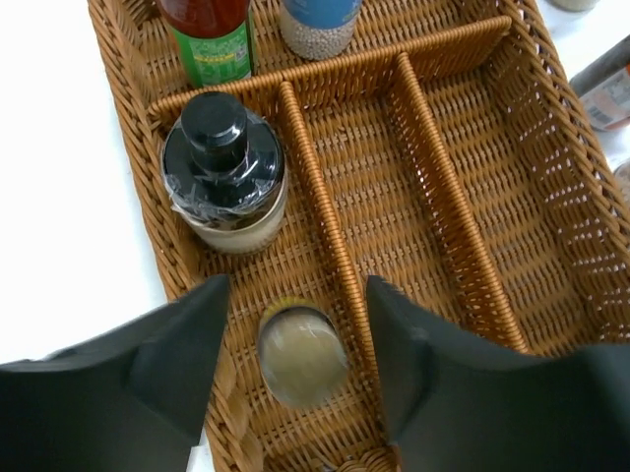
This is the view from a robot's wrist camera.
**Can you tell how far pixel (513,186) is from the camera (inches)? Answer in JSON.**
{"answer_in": 11.9}

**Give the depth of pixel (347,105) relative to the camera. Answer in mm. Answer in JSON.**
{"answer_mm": 302}

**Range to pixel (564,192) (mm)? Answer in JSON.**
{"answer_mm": 276}

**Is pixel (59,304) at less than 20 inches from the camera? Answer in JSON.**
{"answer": true}

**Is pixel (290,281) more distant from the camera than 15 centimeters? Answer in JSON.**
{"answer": true}

